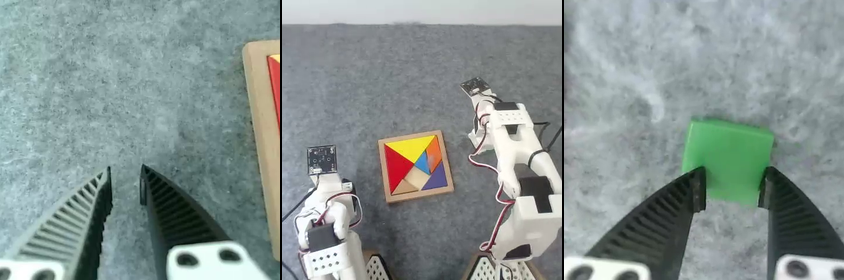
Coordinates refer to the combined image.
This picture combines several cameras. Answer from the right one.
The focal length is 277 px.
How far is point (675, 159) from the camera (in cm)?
12.4
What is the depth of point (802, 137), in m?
0.121
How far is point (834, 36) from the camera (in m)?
0.108
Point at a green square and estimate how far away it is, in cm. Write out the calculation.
Location: (730, 153)
Edges: (684, 152), (764, 168)
Apparent size = sqrt((764 - 684)**2 + (168 - 152)**2) = 82 px
Actual size ~ 3.5 cm
Depth = focal length * actual size / apparent size = 277 * 3.5 / 82 = 11.8 cm
